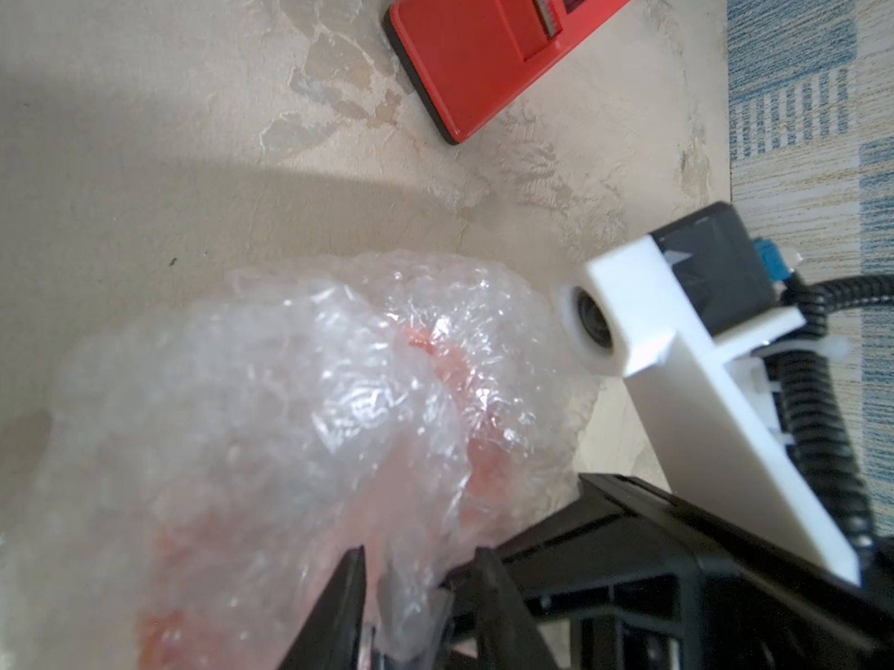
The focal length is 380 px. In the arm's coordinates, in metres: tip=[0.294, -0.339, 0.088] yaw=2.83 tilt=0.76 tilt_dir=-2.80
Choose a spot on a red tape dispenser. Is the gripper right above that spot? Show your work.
Red tape dispenser: at (485, 56)
Going straight down, the gripper lands at: (319, 452)
Gap right in the picture ≈ 0.059 m
Gap up in the picture ≈ 0.149 m
Picture right, in the arm's axes = (cos(yaw), sin(yaw)) = (cos(2.83), sin(2.83)) = (-0.952, 0.307)
Picture up, in the arm's axes = (-sin(yaw), cos(yaw)) = (-0.307, -0.952)
Move = gap right · picture right + gap up · picture up = 0.059 · (-0.952, 0.307) + 0.149 · (-0.307, -0.952) = (-0.102, -0.124) m
Goal = tip + move = (0.294, -0.339) + (-0.102, -0.124) = (0.192, -0.463) m
Length of the move = √((-0.102)² + (-0.124)²) = 0.161 m
Lined up (within 0.02 m)? 0.161 ≥ 0.02, so no
